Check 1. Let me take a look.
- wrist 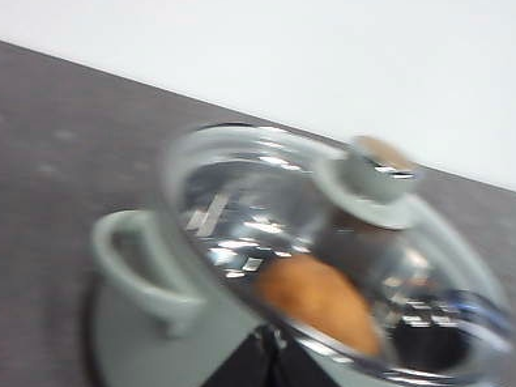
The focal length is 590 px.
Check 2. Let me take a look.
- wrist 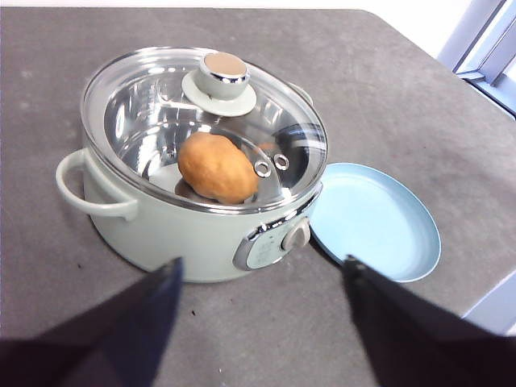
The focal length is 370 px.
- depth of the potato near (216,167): 370 millimetres.
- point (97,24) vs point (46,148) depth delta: 212 millimetres.
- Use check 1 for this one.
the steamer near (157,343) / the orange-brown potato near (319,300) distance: 108 millimetres.
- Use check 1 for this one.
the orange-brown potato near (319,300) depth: 355 millimetres.
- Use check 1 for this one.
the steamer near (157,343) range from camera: 293 millimetres.
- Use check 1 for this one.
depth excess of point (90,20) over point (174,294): 483 millimetres.
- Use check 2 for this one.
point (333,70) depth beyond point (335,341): 411 millimetres.
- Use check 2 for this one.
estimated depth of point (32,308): 334 millimetres.
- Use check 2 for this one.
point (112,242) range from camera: 354 millimetres.
